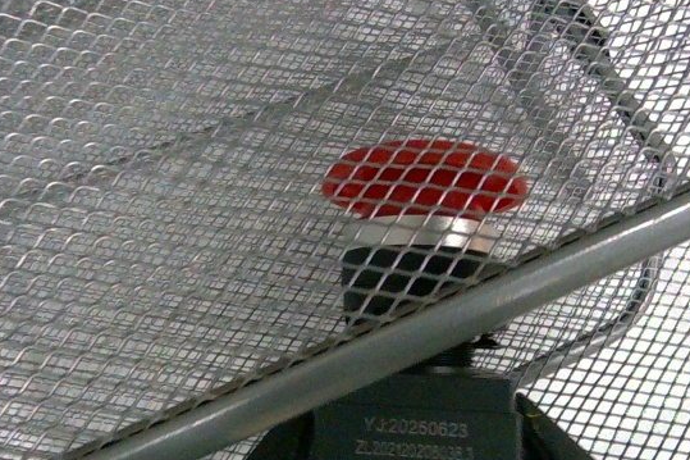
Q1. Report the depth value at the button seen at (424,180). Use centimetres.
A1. Depth: 8.7 centimetres.

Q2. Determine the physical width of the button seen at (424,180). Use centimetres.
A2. Best guess: 1.3 centimetres.

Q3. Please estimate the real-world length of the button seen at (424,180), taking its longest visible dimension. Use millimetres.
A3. My estimate is 33 millimetres.

